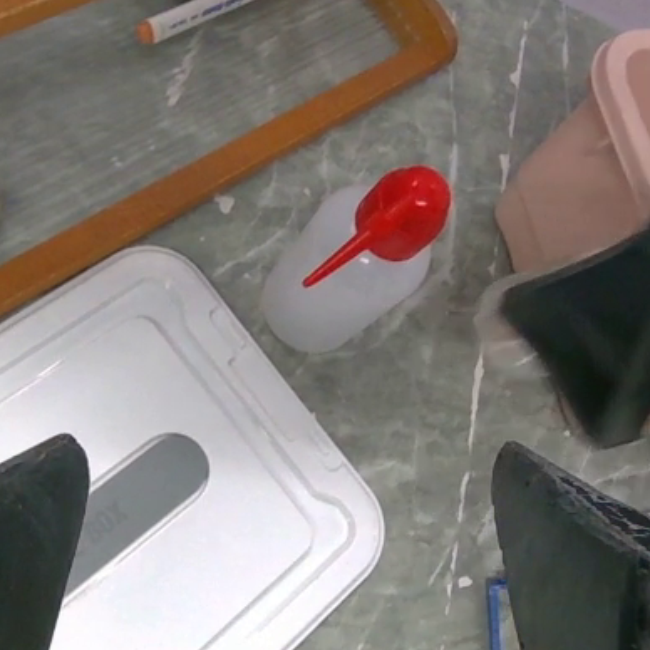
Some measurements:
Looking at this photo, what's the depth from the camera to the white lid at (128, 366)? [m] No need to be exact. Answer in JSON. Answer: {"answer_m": 0.37}
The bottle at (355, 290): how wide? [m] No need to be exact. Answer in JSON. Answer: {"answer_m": 0.06}
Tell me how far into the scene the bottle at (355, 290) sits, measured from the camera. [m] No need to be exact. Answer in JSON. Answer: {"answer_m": 0.33}
